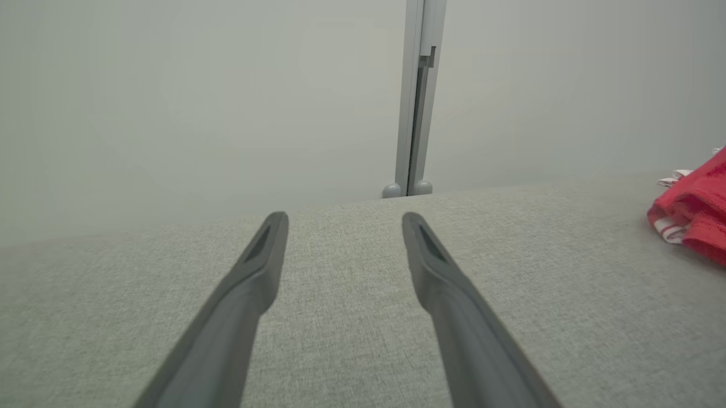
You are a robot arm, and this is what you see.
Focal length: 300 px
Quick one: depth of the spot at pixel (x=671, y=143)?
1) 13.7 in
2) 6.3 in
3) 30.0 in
3)
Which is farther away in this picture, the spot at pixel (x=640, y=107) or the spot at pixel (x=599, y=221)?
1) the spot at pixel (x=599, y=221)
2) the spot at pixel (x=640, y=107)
2)
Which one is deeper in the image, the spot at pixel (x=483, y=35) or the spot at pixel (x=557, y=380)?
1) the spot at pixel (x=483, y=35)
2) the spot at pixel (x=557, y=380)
1)
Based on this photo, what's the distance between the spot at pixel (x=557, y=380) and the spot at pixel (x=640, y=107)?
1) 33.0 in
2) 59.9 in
1)
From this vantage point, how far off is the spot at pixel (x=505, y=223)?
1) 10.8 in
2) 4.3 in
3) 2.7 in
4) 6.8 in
1)
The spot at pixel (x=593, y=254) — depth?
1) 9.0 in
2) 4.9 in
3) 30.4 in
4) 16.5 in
1)
